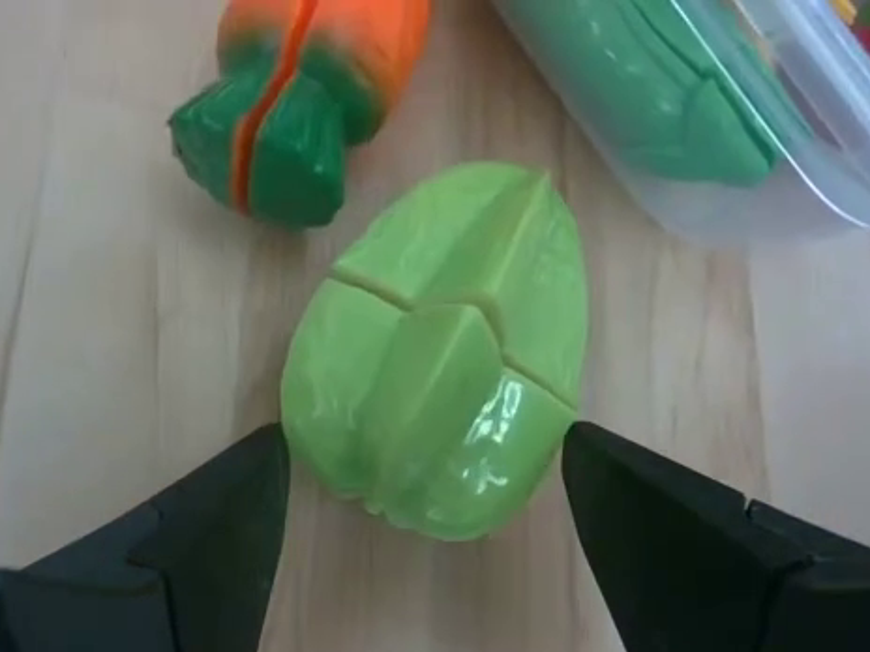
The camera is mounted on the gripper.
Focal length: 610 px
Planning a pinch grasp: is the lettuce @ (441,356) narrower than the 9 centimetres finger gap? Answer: yes
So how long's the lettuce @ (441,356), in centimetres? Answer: 7.2 centimetres
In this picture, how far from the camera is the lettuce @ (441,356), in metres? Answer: 0.097 metres
